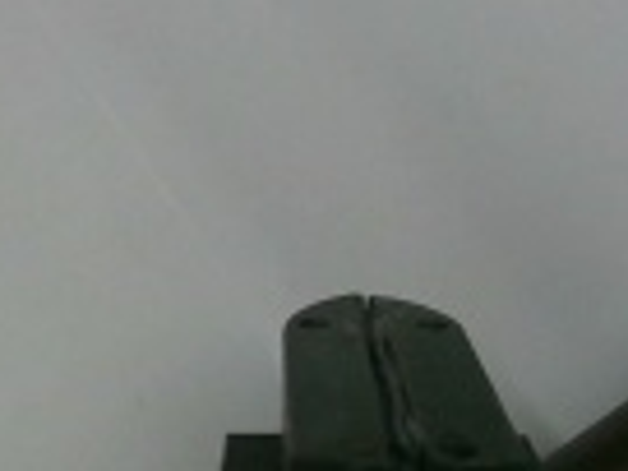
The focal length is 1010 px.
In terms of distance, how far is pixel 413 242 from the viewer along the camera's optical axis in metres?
0.131

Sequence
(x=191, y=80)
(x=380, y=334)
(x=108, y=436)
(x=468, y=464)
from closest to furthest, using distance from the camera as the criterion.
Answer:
(x=468, y=464) → (x=380, y=334) → (x=108, y=436) → (x=191, y=80)

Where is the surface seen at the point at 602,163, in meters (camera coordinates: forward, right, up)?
(0.135, 0.038, 0.009)

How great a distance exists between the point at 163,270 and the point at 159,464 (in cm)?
2.5

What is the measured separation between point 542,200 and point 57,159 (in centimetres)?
6.5

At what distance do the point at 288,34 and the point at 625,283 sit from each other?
0.188 feet

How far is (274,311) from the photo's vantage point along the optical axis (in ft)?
0.419

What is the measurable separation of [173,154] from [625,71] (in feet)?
0.206

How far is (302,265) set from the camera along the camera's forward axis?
0.130m

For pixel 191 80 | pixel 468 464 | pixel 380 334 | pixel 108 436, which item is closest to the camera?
pixel 468 464

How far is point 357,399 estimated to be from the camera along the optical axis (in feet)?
0.277

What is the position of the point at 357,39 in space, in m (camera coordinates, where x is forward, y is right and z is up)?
(0.144, 0.006, 0.027)

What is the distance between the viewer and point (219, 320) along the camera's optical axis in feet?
0.418

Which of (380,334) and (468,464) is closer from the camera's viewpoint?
(468,464)

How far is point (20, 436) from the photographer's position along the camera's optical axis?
0.398ft

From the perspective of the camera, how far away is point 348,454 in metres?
0.077

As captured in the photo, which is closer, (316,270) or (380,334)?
(380,334)

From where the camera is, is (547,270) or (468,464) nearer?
(468,464)

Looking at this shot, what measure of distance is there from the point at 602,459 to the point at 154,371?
0.189 ft

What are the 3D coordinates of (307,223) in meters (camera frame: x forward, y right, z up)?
(0.132, -0.001, 0.001)

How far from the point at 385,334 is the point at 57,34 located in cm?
7.6

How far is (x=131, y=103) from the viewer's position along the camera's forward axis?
0.459ft

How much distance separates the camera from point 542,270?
0.425ft
